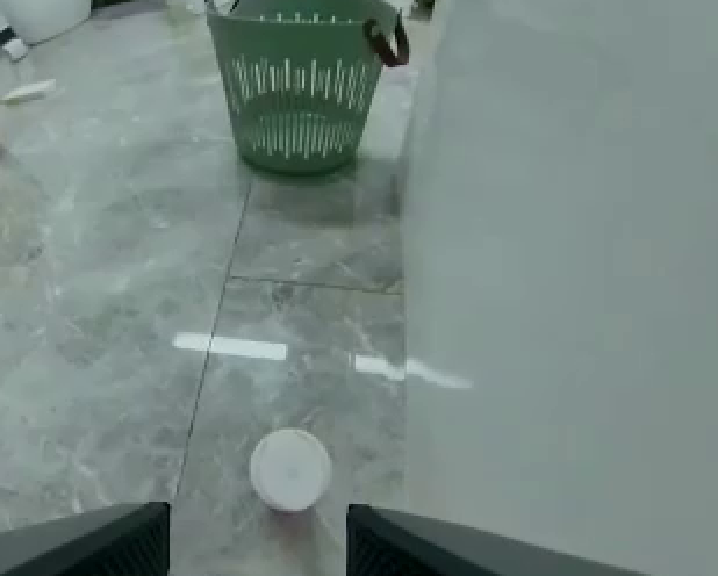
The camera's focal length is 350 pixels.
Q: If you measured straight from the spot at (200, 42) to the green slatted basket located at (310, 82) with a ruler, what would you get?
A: ~1.036 m.
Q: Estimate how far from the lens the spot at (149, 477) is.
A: ~0.344 m.
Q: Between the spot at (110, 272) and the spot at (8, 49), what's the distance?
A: ~1.996 m.
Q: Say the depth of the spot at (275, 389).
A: ~0.450 m.
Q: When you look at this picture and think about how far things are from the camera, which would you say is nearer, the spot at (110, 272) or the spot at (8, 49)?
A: The spot at (110, 272).
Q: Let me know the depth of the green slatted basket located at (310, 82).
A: ~0.548 m.
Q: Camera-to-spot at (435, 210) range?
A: ~0.485 m.
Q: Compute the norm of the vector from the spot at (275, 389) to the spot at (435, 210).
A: ~0.322 m.
